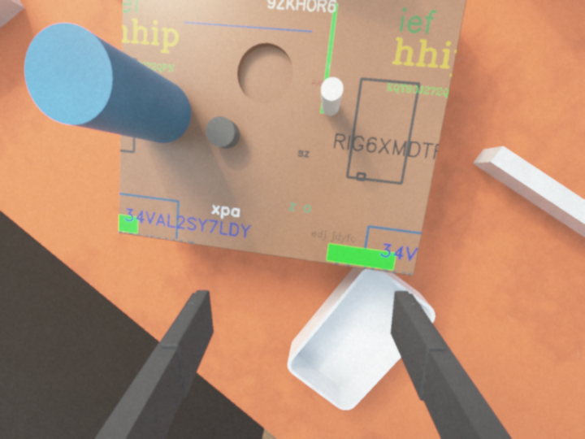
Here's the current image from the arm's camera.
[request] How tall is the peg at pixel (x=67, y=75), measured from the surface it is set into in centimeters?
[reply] 5
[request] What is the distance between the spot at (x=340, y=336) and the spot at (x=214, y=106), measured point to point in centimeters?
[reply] 16
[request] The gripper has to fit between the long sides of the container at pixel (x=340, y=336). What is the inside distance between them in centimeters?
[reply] 5
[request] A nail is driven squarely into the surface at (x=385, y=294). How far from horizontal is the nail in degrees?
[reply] 90
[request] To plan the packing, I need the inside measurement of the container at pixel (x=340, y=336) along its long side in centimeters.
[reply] 8
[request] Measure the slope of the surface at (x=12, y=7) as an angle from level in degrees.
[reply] 89
